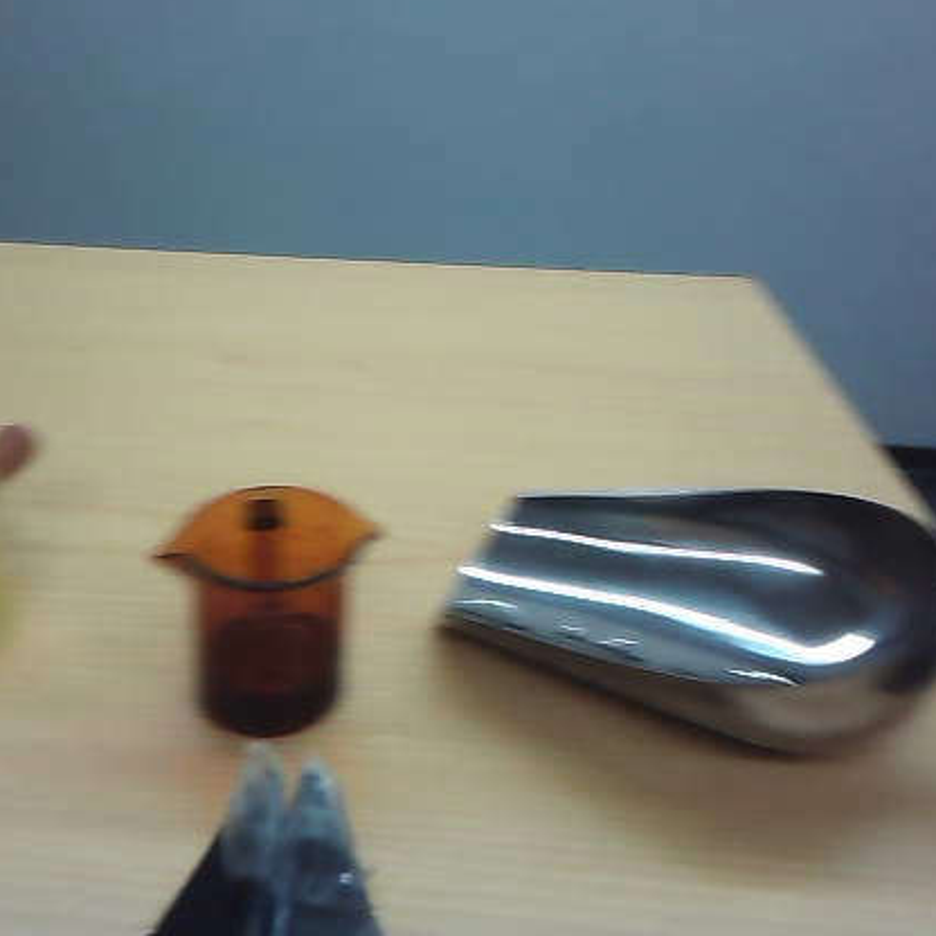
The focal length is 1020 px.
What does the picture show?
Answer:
It shows a gripper in front of an amber cup and a shiny metal object on a pale wooden table.
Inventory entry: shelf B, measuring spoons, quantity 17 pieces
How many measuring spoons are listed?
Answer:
17 pieces
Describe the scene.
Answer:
A translucent amber cup with two pointed spouts stands on a light wood-grain table, with a shiny metal scoop-like object to its right. The tips of a gripper reach in from the bottom, and a blurry object is partly visible at the left edge. Behind the table is a plain blue-grey surface.
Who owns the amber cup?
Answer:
I can't tell from the photo who owns it.
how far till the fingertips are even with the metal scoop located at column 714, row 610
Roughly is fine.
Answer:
209 mm.
